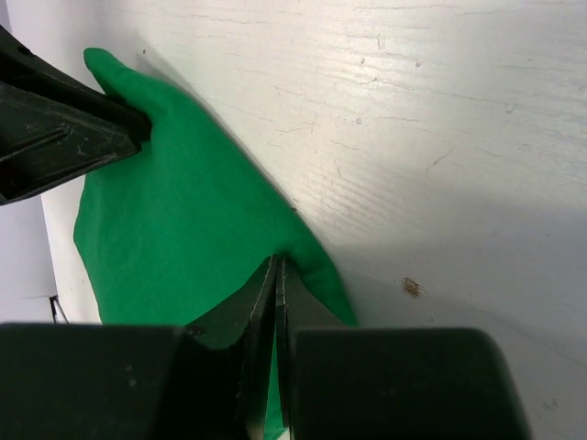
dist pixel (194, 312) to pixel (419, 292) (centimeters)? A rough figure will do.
13 centimeters
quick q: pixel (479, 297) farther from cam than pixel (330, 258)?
No
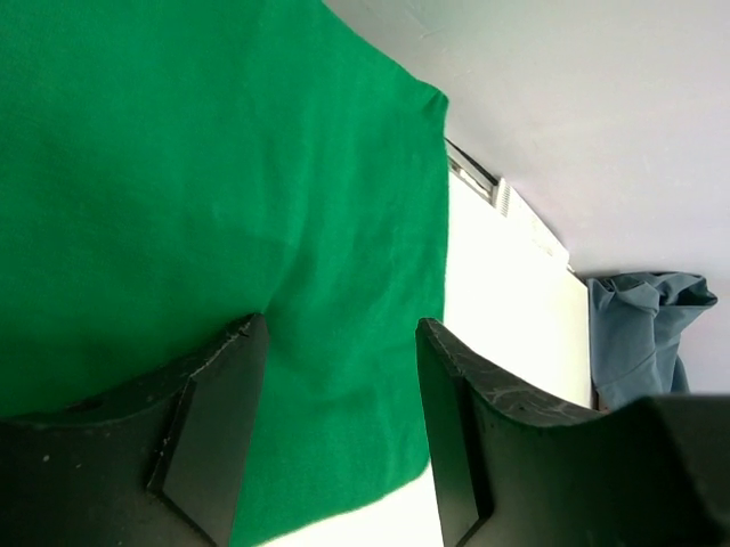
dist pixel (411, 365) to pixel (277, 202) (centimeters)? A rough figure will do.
12 centimeters
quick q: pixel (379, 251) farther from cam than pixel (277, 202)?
Yes
